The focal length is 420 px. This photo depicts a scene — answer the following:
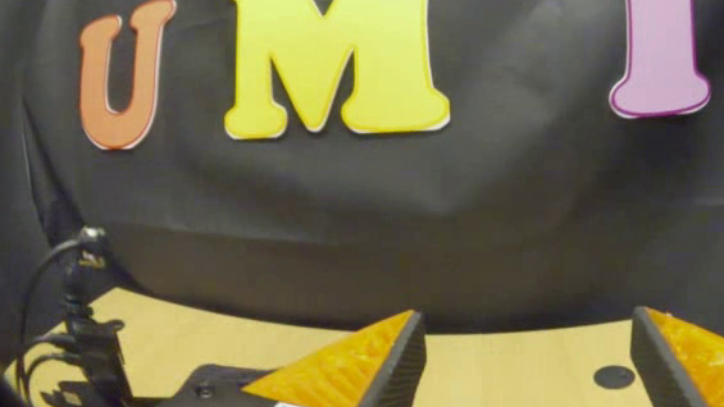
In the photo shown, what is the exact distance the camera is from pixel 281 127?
662mm

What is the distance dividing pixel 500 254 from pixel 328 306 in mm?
321

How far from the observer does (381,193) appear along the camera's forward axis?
2.035ft

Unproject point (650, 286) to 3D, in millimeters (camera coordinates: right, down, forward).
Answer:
(485, 187, 584)

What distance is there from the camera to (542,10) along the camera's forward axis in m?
0.489

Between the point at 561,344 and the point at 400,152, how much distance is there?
418mm

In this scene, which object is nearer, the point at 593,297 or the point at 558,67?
the point at 558,67

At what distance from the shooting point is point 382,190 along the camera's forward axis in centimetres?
61.8

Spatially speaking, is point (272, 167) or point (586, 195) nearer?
point (586, 195)

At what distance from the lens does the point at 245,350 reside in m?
0.661

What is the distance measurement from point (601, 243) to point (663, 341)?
57.6 cm

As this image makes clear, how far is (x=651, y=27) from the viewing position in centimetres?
43.4

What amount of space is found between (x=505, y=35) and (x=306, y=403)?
58.0 cm

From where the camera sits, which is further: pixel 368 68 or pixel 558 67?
pixel 368 68

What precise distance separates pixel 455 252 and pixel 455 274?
4.6 cm

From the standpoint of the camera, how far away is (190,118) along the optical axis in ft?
2.364

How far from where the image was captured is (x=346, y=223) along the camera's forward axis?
2.140ft

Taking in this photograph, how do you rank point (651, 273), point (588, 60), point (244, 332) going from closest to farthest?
point (588, 60)
point (651, 273)
point (244, 332)

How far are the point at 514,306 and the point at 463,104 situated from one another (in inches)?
15.48

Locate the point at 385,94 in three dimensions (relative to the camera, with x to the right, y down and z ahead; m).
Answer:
(0.029, -0.181, 0.592)

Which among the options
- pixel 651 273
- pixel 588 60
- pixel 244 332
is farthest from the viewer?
pixel 244 332

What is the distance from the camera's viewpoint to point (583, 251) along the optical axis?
1.952ft

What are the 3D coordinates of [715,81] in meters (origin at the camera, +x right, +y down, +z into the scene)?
(0.529, -0.209, 0.430)
